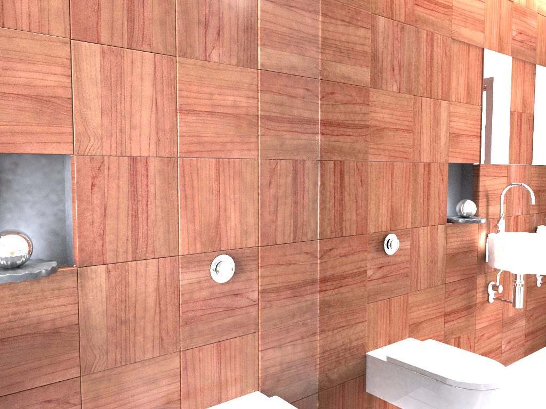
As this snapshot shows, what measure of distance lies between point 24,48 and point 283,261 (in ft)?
3.56

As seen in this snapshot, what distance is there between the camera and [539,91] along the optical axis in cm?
122

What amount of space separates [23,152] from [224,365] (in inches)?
37.4

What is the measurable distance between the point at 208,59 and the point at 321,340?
116 cm

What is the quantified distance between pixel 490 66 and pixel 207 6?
892 mm

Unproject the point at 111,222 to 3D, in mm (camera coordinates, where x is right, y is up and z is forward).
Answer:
(-476, -54, 1395)

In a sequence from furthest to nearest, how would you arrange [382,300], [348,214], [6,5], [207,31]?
[348,214] → [382,300] → [207,31] → [6,5]

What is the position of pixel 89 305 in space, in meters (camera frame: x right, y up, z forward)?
(-0.53, -0.29, 1.37)

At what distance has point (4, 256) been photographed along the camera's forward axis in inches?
46.4

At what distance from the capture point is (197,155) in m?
1.55

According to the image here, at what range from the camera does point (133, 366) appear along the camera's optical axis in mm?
1460

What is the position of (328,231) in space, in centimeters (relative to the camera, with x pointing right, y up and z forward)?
(22, -11, 186)

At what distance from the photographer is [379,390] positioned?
1686mm

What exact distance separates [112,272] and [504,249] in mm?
1126

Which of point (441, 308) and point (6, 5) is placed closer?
point (6, 5)

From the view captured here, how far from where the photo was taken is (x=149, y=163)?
1457mm

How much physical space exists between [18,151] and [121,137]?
279 millimetres

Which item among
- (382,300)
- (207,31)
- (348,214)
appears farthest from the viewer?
(348,214)

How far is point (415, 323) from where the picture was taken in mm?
1555

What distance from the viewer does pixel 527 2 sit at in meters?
1.24

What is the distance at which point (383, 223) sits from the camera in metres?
1.64

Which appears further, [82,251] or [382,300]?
[382,300]

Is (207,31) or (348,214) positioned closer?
(207,31)
